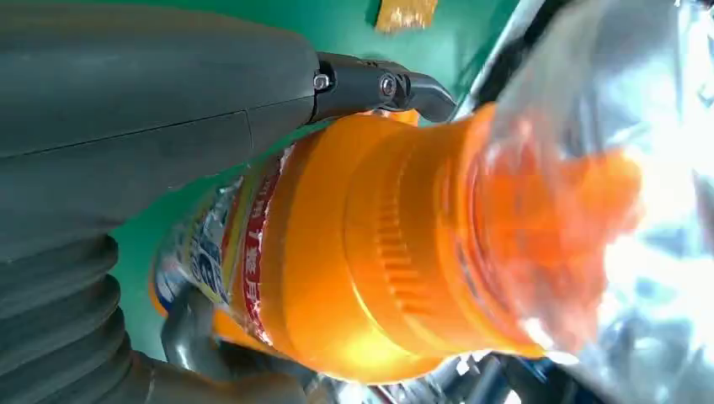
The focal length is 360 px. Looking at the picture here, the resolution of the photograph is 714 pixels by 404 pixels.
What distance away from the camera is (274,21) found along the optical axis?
0.31 meters

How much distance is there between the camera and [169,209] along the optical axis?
348mm

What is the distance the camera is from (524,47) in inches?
31.83

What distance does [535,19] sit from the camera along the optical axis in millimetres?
832
